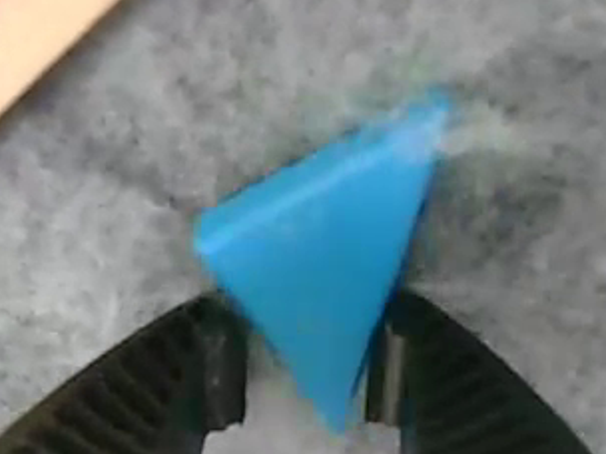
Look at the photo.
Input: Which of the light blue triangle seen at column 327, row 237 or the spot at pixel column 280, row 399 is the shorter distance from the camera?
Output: the light blue triangle seen at column 327, row 237
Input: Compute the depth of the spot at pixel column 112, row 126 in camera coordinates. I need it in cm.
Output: approximately 11.1 centimetres
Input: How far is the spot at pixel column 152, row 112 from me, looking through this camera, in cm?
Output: approximately 10.9 centimetres
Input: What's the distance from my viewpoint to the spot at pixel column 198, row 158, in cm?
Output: approximately 11.2 centimetres
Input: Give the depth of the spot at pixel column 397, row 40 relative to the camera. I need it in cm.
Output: approximately 10.3 centimetres
